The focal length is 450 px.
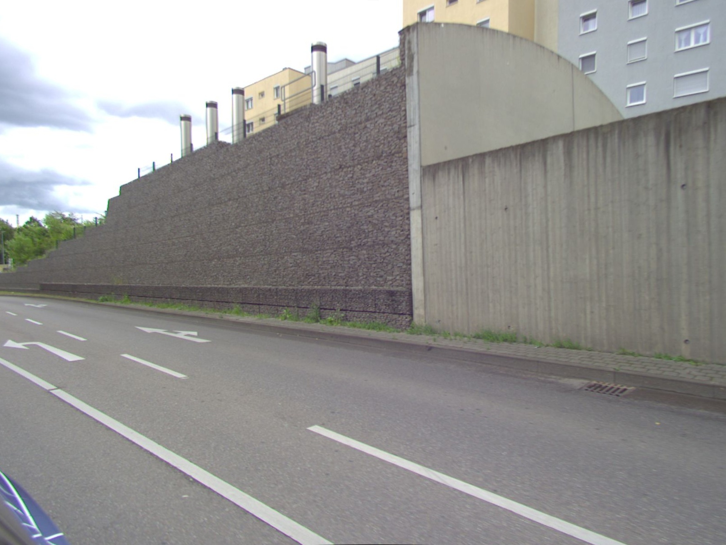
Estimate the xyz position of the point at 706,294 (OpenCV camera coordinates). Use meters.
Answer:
(4.33, 0.27, 5.59)

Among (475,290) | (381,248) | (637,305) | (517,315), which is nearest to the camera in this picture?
(637,305)

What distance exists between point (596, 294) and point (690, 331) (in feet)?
4.04

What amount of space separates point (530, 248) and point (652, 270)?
5.84 feet

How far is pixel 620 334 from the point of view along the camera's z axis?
6.34 m

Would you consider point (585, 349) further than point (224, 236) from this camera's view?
No

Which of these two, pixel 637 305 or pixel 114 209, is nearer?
pixel 637 305

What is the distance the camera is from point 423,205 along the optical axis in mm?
8903

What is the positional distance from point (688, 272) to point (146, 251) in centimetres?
2158

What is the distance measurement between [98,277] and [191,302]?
1340 centimetres

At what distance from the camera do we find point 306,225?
1242 centimetres

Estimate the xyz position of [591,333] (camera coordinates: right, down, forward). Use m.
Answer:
(3.39, 0.87, 6.61)

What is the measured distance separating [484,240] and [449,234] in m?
0.75

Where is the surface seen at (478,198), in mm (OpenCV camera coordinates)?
(2050, -1268, 7940)

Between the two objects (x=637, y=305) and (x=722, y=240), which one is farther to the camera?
(x=637, y=305)

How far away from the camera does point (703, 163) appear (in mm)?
5533

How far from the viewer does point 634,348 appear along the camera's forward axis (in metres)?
6.21

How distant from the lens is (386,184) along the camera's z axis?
1016 centimetres

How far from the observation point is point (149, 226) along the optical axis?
2172 cm

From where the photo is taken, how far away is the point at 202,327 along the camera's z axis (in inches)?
531

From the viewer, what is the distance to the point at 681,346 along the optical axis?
229 inches

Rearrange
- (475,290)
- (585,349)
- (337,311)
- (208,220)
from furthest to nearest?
(208,220) → (337,311) → (475,290) → (585,349)

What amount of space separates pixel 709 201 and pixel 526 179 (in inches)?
98.4
